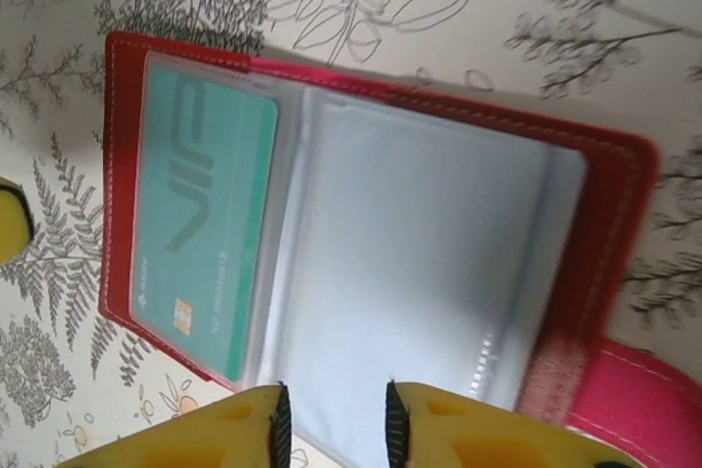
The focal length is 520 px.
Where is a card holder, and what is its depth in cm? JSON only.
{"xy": [413, 211], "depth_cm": 11.9}
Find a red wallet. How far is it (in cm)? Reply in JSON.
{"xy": [601, 388], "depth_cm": 10.7}
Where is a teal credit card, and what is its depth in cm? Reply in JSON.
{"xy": [209, 131], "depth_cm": 15.1}
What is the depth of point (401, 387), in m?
0.087
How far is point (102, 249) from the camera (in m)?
0.202
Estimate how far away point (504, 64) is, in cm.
11.2
